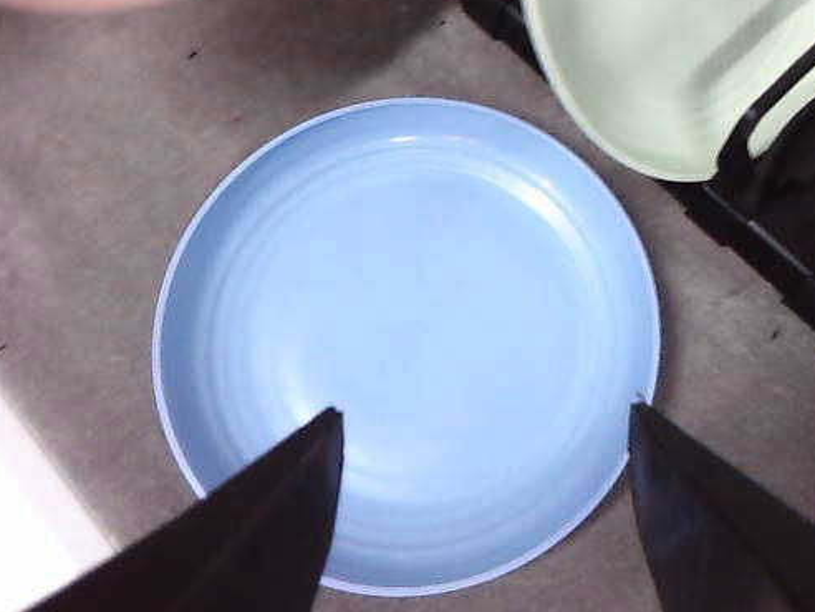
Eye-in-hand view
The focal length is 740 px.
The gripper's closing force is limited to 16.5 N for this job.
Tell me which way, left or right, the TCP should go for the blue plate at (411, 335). Left.
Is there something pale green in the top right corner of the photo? Yes, there is something pale green in the top right corner.
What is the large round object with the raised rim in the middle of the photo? It is a plate.
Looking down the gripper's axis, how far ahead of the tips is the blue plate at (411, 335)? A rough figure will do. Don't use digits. Seven inches.
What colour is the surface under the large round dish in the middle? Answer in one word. Grey
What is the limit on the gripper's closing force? 16.5 N
